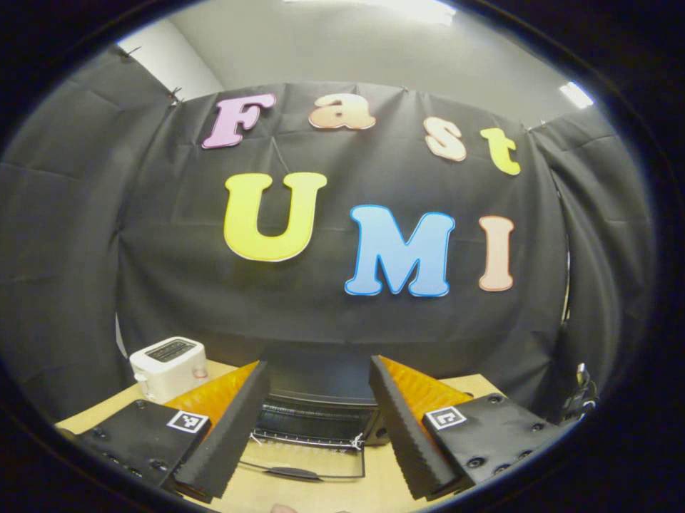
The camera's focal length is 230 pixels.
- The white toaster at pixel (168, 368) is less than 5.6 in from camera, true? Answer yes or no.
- no
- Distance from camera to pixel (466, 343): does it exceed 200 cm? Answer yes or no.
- no
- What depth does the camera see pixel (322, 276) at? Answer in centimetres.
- 68.5 cm
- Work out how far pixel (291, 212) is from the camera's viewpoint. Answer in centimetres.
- 67.9 cm
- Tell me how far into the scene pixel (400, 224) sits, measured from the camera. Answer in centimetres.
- 72.1 cm
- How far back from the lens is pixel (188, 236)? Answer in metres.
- 0.658 m
